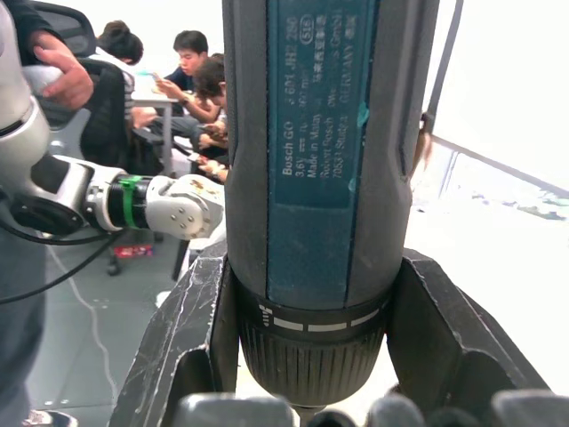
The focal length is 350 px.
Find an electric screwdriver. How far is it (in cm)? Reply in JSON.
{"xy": [326, 76], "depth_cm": 5.6}
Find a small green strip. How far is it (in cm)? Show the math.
Location: (129, 182)
Opposite edges: (126, 223), (130, 177)
Apparent size = sqrt((130 - 126)^2 + (223 - 177)^2) = 46 px
Actual size: about 4.9 cm
Depth = focal length * actual size / apparent size = 350 * 4.9 / 46 = 37.3 cm
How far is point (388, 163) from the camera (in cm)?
6.1
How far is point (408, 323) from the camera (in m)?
0.073
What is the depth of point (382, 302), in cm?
7.5
